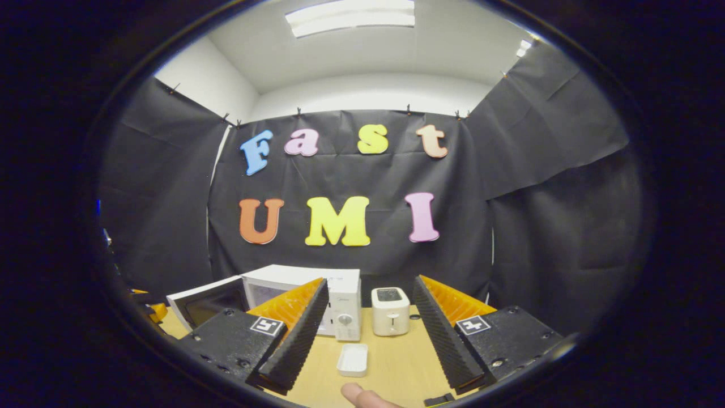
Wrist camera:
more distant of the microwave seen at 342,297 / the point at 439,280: the point at 439,280
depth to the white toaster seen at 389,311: 48 cm
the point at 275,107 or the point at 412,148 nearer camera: the point at 412,148
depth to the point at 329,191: 101 cm
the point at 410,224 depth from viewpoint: 93 cm
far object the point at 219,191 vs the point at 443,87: the point at 443,87
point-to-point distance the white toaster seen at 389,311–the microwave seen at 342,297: 18 cm
